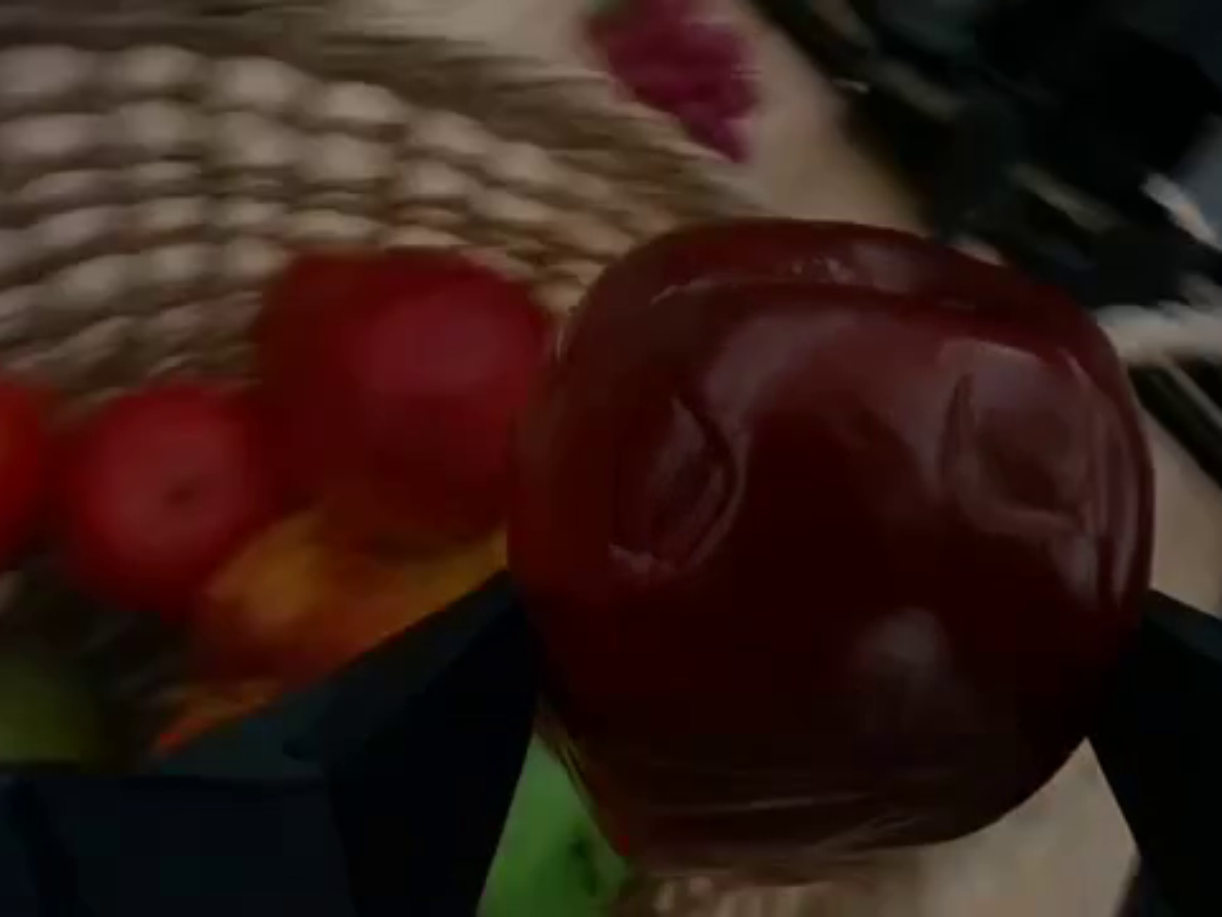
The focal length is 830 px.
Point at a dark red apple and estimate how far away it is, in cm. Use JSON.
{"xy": [836, 510], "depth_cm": 7.8}
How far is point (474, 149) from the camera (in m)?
0.23
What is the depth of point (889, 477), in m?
0.08
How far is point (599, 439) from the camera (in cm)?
8.1
